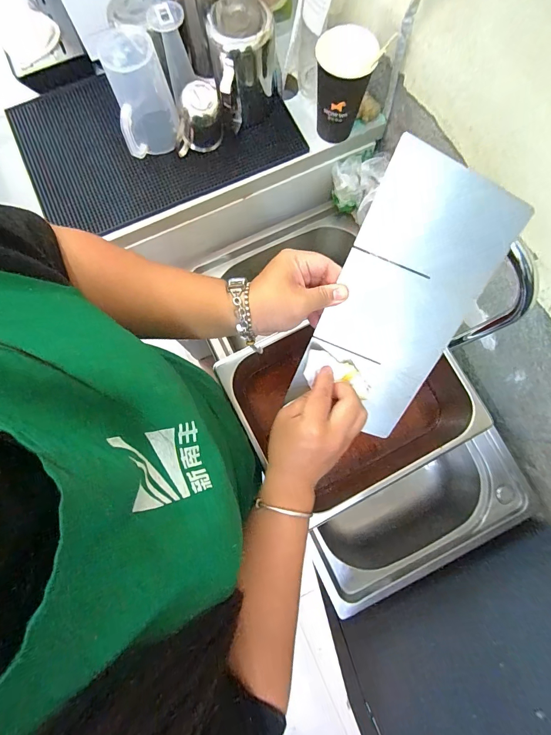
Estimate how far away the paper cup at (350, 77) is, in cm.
52.8
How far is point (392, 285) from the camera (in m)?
0.341
